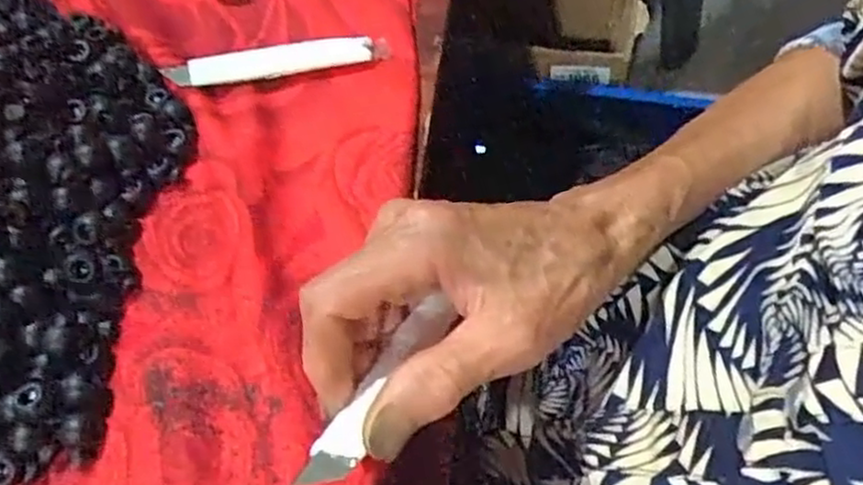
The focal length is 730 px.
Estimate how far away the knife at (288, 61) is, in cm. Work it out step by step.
Edges: (166, 77), (387, 45)
Actual size across the view ≈ 11.5 cm
Size in pixels = √((387 - 166)² + (77 - 45)²) = 223 px
Depth = focal length × actual size / size in pixels = 730 × 11.5 / 223 = 37.6 cm
